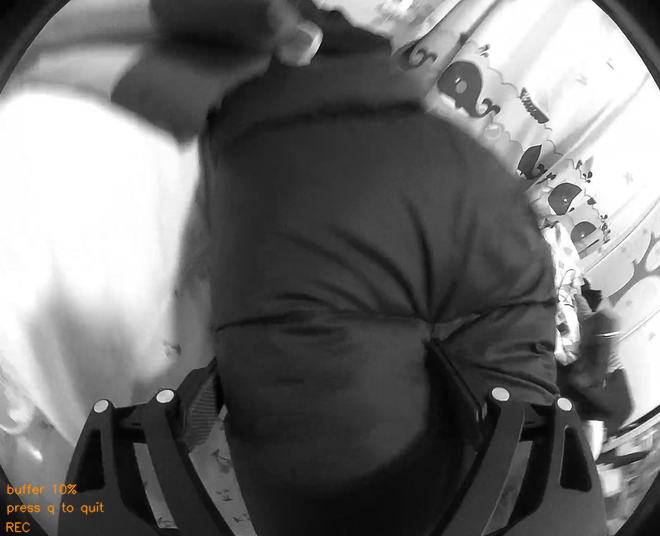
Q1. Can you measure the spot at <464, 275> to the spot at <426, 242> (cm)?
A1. 2.8 cm

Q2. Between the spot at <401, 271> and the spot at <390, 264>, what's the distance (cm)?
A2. 0.6 cm

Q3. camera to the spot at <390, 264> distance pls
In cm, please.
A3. 10.7 cm

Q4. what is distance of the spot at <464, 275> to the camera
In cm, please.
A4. 11.7 cm

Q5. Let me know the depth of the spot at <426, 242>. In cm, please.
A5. 11.4 cm

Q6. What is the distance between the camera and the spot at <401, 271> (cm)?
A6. 10.8 cm

